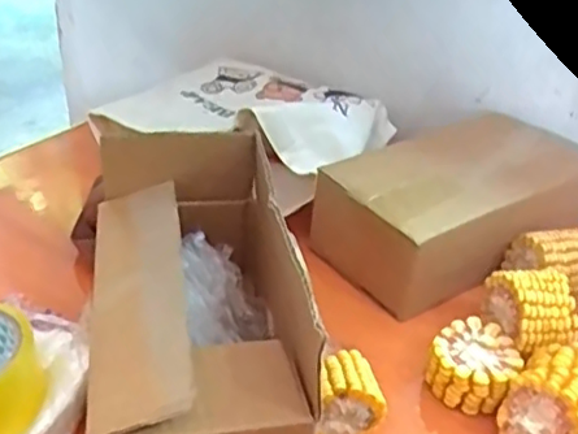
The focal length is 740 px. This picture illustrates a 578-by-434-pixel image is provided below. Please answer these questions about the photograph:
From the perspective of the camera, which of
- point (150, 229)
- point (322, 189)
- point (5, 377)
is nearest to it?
point (5, 377)

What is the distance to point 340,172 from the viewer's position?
1.868 ft

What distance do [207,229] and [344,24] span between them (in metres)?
0.342

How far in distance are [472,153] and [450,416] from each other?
0.229 metres

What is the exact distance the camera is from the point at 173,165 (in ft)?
1.672

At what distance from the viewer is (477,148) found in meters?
0.623

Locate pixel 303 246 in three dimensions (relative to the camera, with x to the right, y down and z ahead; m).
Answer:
(0.012, 0.024, 0.610)

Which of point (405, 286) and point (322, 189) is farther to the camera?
point (322, 189)

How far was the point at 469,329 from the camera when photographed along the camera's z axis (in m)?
0.491

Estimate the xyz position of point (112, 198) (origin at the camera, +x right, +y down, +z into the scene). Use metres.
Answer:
(-0.124, -0.013, 0.515)

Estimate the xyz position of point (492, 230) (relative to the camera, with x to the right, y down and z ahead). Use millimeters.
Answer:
(151, 10, 552)

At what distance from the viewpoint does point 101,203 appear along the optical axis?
1.685 feet

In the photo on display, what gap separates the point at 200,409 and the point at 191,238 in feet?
0.475

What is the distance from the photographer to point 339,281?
1.926 feet

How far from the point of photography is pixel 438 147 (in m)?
0.621

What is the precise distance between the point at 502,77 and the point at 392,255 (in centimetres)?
26.2

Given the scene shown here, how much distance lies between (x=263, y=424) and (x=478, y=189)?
0.283 m

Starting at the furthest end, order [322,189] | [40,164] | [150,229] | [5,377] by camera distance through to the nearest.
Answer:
[40,164] → [322,189] → [150,229] → [5,377]

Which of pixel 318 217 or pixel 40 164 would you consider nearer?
pixel 318 217

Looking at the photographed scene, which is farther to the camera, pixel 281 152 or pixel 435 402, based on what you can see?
pixel 281 152

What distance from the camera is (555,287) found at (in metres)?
0.490

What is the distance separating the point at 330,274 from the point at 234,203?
0.345ft

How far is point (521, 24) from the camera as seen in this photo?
658mm
